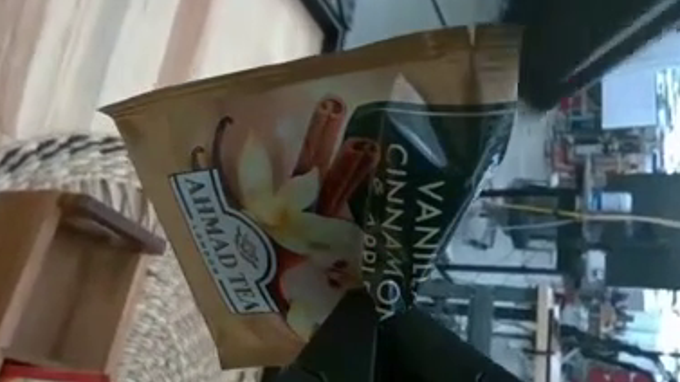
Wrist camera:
Query: I want to know how far the point at <44, 96> is from the camera. (Unit: m) Leave out the unit.
Result: 0.345
Query: I want to know how far the pale vanilla-cinnamon tea sachet at <325, 190> is from the camera. (Unit: m) Leave out the unit.
Result: 0.101
Query: I want to know how far the point at <251, 204> is from the camera. (Unit: m) Leave out the unit.
Result: 0.105
Query: I want to know how far the point at <475, 254> is from the camera. (Unit: m) Leave out the unit.
Result: 3.362
Query: I want to know how far the point at <260, 92> is from the camera. (Unit: m) Leave out the unit.
Result: 0.099
Query: I want to know how far the point at <298, 182> is from the camera. (Unit: m) Leave out the unit.
Result: 0.101
Query: Which is at less depth: the point at <275, 11> or the point at <567, 301>?
Result: point at <275, 11>
Query: Please estimate how far the pale vanilla-cinnamon tea sachet at <325, 190> lies from the point at <475, 254>. (Unit: m) Leave out the unit.
Result: 3.371
